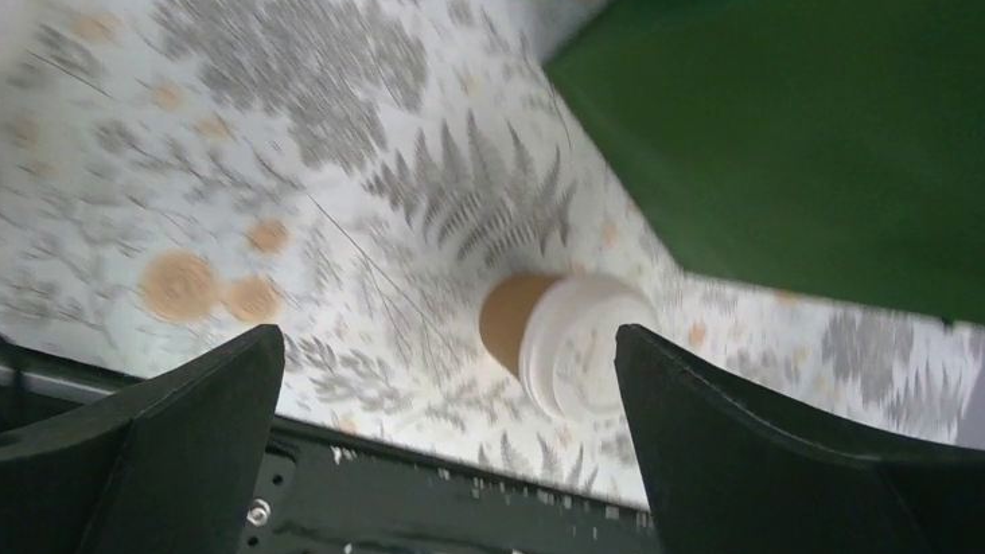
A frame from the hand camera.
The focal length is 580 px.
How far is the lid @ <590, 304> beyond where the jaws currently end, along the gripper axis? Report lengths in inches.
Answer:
About 3.9 in
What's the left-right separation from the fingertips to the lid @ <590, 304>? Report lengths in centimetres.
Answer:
7.2 cm to the right
